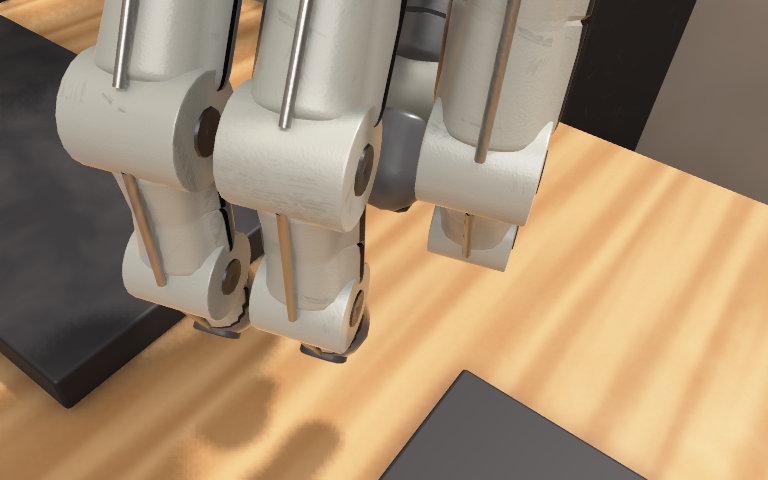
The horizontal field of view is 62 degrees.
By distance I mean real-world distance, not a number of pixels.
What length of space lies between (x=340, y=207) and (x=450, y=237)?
62 mm

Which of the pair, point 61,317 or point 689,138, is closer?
point 61,317

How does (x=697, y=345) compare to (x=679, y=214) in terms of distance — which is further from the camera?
(x=679, y=214)

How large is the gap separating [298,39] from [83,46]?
1.416 ft

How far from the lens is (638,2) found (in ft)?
2.229

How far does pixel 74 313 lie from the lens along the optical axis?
0.869 ft

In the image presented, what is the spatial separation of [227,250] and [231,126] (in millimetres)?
44

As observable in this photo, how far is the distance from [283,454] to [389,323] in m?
0.078

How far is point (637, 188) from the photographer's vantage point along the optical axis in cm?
38.2

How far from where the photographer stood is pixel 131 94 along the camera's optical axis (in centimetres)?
10.8

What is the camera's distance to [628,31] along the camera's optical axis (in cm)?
70.2

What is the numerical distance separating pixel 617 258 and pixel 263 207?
26.9cm

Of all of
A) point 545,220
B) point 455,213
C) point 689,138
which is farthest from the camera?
point 689,138

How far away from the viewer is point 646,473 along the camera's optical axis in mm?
251

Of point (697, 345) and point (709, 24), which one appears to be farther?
point (709, 24)

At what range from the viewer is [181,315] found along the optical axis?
0.945ft

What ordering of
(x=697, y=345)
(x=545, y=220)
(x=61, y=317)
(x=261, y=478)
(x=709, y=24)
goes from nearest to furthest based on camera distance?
(x=261, y=478)
(x=61, y=317)
(x=697, y=345)
(x=545, y=220)
(x=709, y=24)

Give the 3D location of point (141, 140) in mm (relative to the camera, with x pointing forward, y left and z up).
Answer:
(109, 41, 17)

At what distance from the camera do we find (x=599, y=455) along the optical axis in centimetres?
24.4

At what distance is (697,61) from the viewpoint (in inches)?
44.57

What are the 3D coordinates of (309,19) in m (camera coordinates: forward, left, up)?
(0.099, 0.012, 0.034)

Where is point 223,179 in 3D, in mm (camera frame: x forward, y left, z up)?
(108, 27, 10)

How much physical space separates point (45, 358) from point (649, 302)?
0.273 meters
